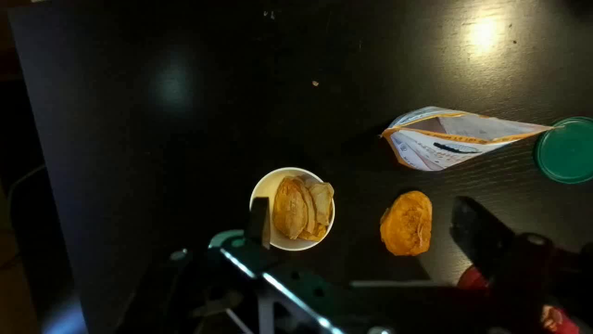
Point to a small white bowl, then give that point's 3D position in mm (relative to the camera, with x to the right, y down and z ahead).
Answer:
(265, 185), at (-47, 22, 474)

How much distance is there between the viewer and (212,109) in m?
0.511

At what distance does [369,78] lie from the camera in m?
0.469

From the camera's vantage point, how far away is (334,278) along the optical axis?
531mm

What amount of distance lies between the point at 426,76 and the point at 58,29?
1.829 ft

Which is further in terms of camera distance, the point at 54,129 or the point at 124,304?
the point at 124,304

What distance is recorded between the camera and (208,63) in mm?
499

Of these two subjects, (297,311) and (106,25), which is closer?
(297,311)

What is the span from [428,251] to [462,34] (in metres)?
0.303

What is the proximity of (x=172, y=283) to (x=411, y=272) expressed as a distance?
47.9cm

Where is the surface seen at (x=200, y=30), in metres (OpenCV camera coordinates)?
(-0.142, -0.201, 0.493)

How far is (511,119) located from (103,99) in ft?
1.961

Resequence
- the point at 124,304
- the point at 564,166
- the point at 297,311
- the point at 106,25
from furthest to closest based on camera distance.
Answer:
the point at 124,304, the point at 106,25, the point at 564,166, the point at 297,311

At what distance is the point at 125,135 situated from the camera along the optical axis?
0.541 meters

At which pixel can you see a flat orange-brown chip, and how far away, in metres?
(407,223), 0.492 metres

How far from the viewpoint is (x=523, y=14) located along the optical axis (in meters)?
0.426

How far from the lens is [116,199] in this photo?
1.853ft

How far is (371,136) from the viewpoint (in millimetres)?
483

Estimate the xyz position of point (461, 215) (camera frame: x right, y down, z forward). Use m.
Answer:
(0.073, 0.021, 0.152)
